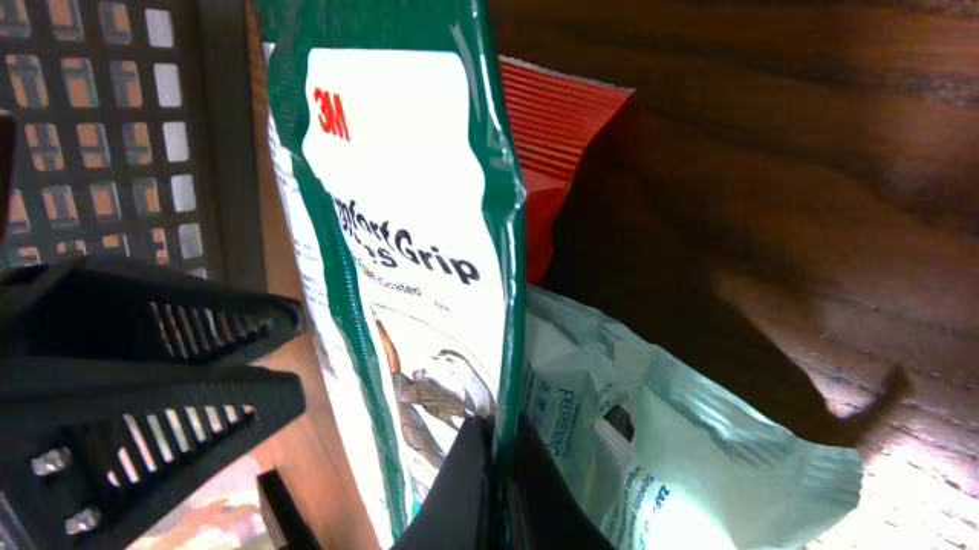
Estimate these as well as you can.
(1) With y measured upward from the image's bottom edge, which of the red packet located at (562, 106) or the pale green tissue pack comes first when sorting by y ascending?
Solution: the pale green tissue pack
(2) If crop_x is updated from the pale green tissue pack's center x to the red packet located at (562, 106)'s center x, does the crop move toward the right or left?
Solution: left
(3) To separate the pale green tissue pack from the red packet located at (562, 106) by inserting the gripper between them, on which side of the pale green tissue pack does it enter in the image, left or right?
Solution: left
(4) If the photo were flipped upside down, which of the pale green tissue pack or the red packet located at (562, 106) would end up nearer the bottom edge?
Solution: the red packet
